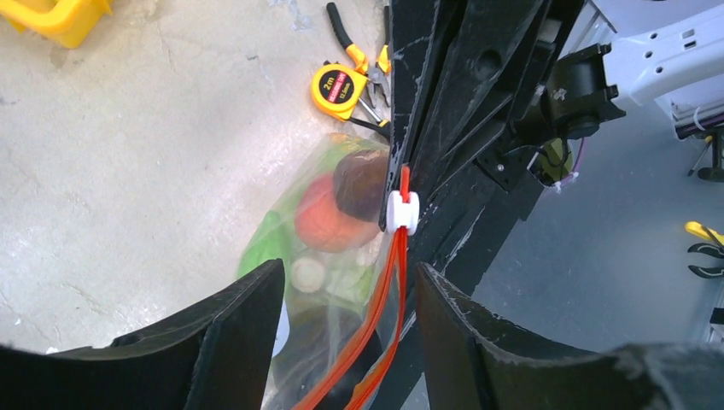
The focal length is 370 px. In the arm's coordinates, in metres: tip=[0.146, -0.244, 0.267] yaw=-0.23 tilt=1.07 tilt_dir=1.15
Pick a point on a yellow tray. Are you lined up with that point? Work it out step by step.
Yellow tray: at (64, 19)
Spot straight below the gripper: (279, 275)
Error right in the picture ≈ -0.191 m
Error up in the picture ≈ 0.204 m
Picture right, in the arm's axes = (cos(yaw), sin(yaw)) = (cos(-0.23), sin(-0.23)) = (0.974, -0.228)
Picture up, in the arm's axes = (-sin(yaw), cos(yaw)) = (0.228, 0.974)
Move = error right · picture right + error up · picture up = -0.191 · (0.974, -0.228) + 0.204 · (0.228, 0.974) = (-0.140, 0.242) m
New position = tip + move = (0.146, -0.244) + (-0.140, 0.242) = (0.006, -0.002) m
Length of the move = √((-0.140)² + 0.242²) = 0.280 m
Lined up (within 0.02 m)? 0.280 ≥ 0.02, so no
